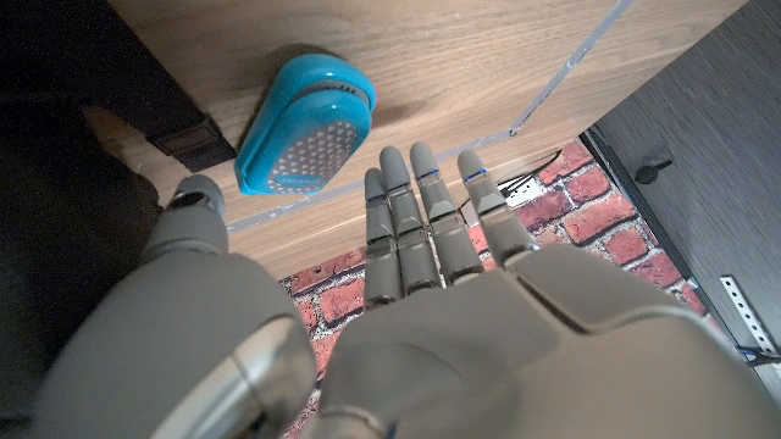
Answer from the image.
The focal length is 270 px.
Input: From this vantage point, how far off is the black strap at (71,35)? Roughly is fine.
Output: 0.09 meters
